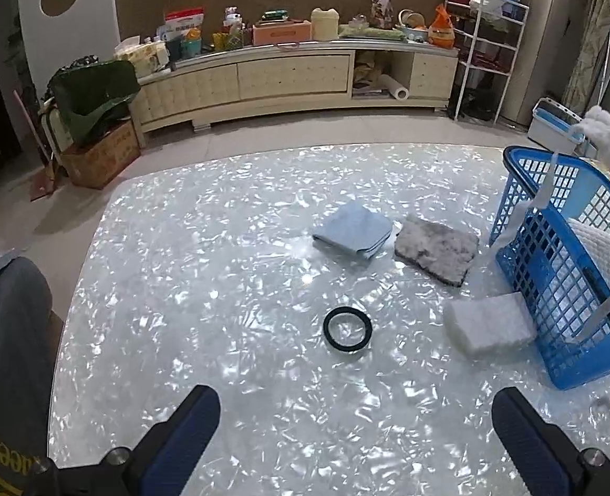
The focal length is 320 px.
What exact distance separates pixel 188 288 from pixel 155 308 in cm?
4.4

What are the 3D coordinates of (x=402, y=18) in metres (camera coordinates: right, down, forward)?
(0.457, -1.269, 1.363)

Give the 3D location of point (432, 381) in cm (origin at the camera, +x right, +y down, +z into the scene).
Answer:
(11.2, 11.8, 25.3)

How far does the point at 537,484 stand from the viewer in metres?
0.05

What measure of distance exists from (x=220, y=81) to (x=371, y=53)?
83.2 centimetres

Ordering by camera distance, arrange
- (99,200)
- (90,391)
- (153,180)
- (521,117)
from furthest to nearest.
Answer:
(521,117) → (99,200) → (153,180) → (90,391)

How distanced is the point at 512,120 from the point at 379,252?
1.90m

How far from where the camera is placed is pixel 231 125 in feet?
5.07

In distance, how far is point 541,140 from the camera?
1463mm

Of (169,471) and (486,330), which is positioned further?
(486,330)

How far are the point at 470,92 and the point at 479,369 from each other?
187.8 cm

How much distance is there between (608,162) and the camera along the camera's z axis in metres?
0.11

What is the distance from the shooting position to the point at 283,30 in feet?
3.99

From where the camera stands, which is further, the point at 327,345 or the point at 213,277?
the point at 213,277

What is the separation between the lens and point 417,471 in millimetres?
200

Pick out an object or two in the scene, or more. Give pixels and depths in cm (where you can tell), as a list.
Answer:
- black ring (347,327)
- pearly white table (191,309): 32.3 cm
- white sponge (490,324): 26.6 cm
- basket (522,238): 27.4 cm
- folded light blue cloth (354,230): 37.8 cm
- cream sideboard (296,78): 141.3 cm

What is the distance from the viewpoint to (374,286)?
0.33 m

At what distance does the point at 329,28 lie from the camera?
1.25 meters
